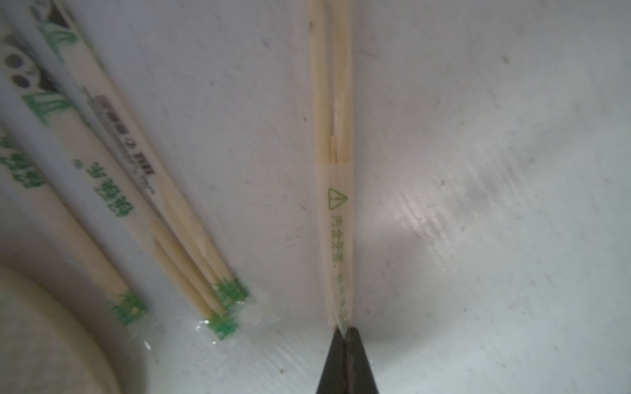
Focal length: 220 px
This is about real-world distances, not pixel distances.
The distance of pixel x=335, y=352 from pixel x=122, y=353 is about 3.9 inches.
Pixel x=335, y=352 has a depth from the camera of 3.0 inches.
Of the two, pixel x=458, y=218 and pixel x=122, y=353, the farther is pixel x=122, y=353.
Relative to the camera, pixel x=402, y=232 sits at a depth of 3.1 inches.
Of pixel x=148, y=363 and pixel x=178, y=136, the one in front from the camera's view is pixel x=178, y=136.
Seen from the camera, pixel x=343, y=54 lies at a depth of 2.6 inches.
The vector from pixel x=178, y=136 to pixel x=402, y=232 has a length of 3.3 inches.
